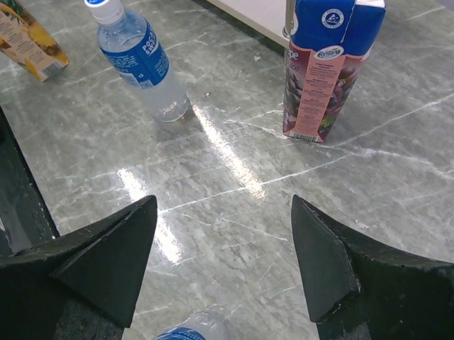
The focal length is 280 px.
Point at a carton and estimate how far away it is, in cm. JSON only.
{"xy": [335, 32], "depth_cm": 21.9}
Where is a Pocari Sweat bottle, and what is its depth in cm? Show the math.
Location: (128, 42)
Edge pixels: (116, 68), (159, 43)
Apparent size = √((159 - 116)² + (68 - 43)²) = 50 px
True size ≈ 5.8 cm
Depth = focal length × true size / apparent size = 280 × 5.8 / 50 = 32.5 cm
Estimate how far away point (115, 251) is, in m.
0.100
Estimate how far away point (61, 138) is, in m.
0.472
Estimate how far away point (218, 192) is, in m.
0.403
